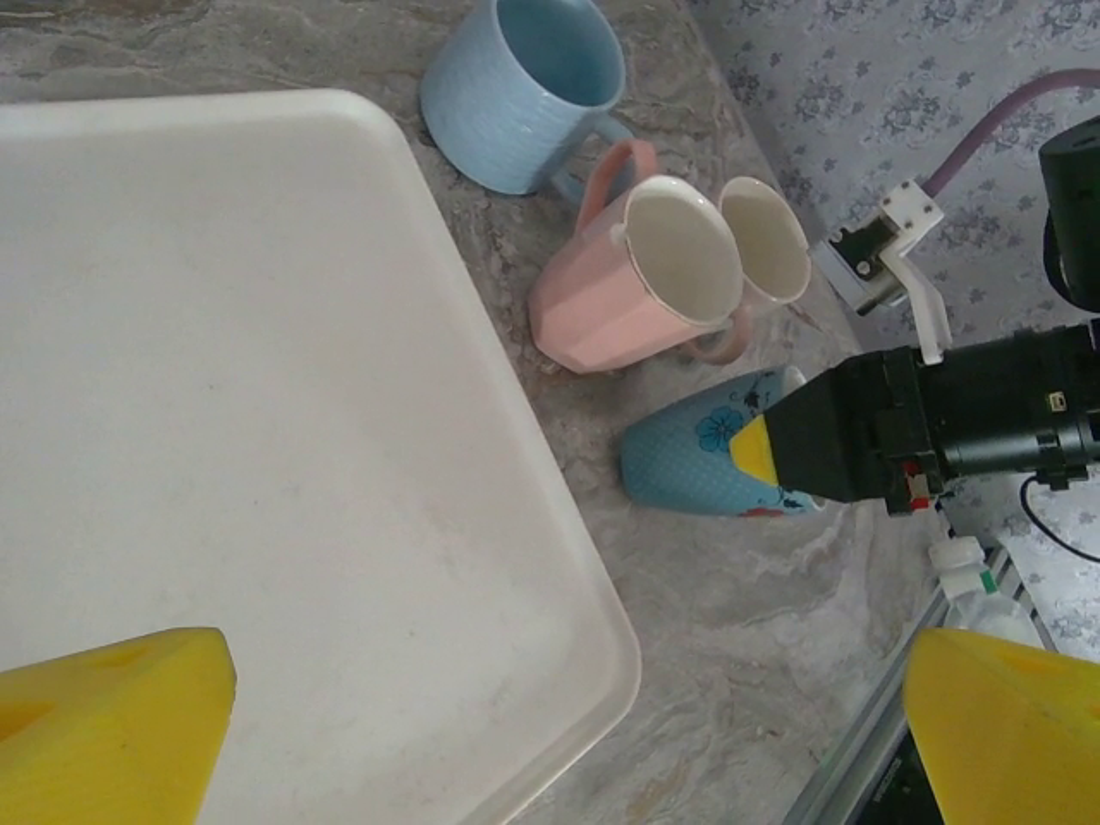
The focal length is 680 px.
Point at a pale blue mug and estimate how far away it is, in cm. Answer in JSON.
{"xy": [518, 88], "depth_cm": 35.8}
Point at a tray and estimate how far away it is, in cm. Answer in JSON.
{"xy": [260, 432], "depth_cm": 31.3}
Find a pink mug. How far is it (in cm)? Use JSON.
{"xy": [628, 277], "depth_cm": 32.6}
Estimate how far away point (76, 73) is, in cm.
31.1
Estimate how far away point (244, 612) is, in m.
0.291
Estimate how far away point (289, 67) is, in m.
0.373
